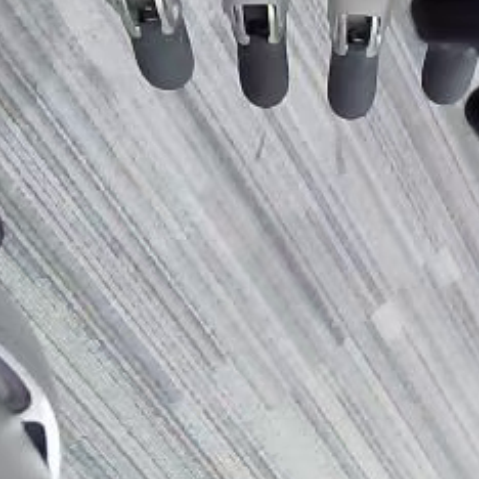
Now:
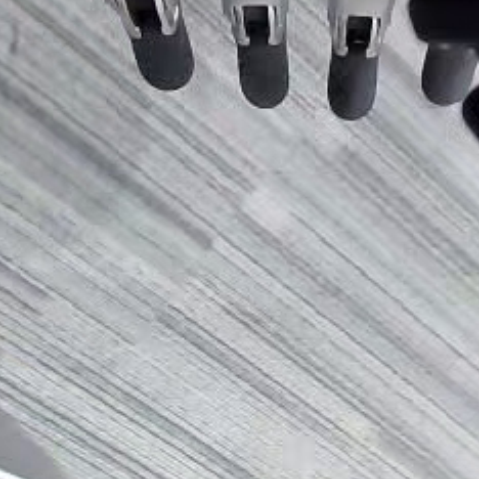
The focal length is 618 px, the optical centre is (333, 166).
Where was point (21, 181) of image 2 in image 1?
[223, 240]
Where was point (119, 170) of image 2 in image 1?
[290, 249]
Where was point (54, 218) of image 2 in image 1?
[234, 274]
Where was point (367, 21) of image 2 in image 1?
on the gripper
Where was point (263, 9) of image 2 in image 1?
on the gripper
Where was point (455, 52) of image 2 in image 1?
on the gripper
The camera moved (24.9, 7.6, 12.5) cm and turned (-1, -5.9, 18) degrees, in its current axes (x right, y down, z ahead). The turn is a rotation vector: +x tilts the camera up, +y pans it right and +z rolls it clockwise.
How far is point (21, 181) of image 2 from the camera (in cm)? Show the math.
Match in image 1: (223, 240)
Lens distortion: small
With the camera's turn undone = (223, 240) rotated by (1, 5.9, -18) degrees = (313, 249)
Shift in x = 313 - 21 = 292 px
Pixels from centre = 313 - 333 = -20 px
Depth = (focal length * move right - pixels from centre * move ahead) / shift = (618 * 24.9 - (-20) * 12.5) / 292 = (15388.2 - (-250)) / 292 = 15638.2 / 292 = 53.6 cm
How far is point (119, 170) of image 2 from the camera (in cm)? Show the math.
Match in image 1: (290, 249)
Lens distortion: small
With the camera's turn undone = (290, 249) rotated by (1, 5.9, -18) degrees = (379, 238)
Shift in x = 379 - 119 = 260 px
Pixels from centre = 379 - 333 = 46 px
Depth = (focal length * move right - pixels from centre * move ahead) / shift = (618 * 24.9 - 46 * 12.5) / 260 = (15388.2 - 575) / 260 = 14813.2 / 260 = 57.0 cm
